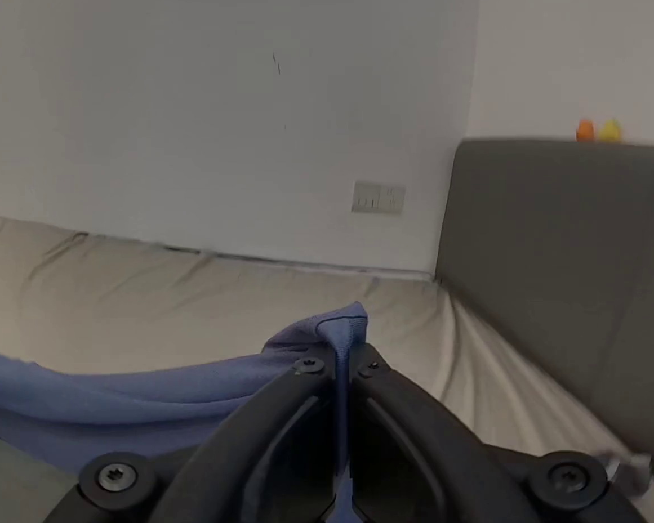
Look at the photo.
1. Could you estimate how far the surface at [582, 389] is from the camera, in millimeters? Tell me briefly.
The depth of the surface at [582, 389] is 432 millimeters.
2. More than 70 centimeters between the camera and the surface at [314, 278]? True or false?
True
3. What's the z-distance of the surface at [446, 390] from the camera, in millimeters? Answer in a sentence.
The surface at [446, 390] has a depth from the camera of 527 millimeters.
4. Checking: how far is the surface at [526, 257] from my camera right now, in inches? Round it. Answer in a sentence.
The camera sees the surface at [526, 257] at a depth of 25 inches.
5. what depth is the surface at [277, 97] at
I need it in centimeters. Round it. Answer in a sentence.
In this image, the depth of the surface at [277, 97] is roughly 88 centimeters.
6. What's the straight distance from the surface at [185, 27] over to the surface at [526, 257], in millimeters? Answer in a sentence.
The direct distance between the surface at [185, 27] and the surface at [526, 257] works out to 1170 millimeters.
